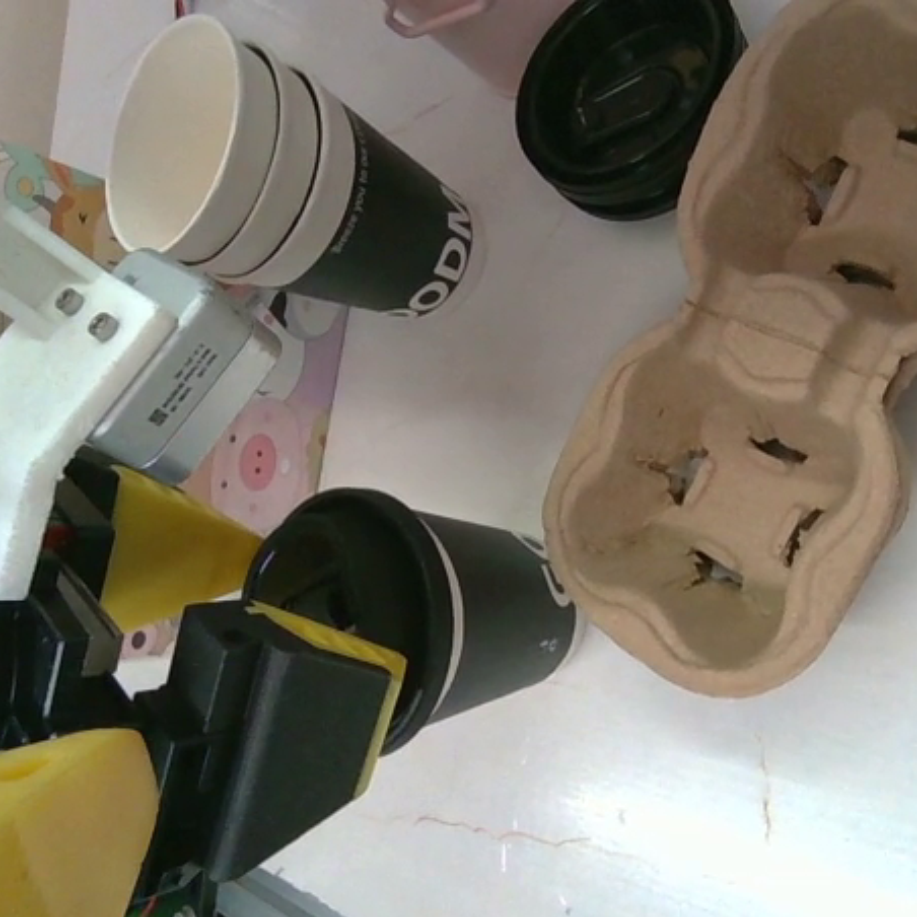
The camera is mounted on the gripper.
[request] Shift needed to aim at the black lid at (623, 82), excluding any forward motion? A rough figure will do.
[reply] right by 3 cm and up by 7 cm
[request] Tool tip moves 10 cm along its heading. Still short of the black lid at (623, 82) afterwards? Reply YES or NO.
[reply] YES
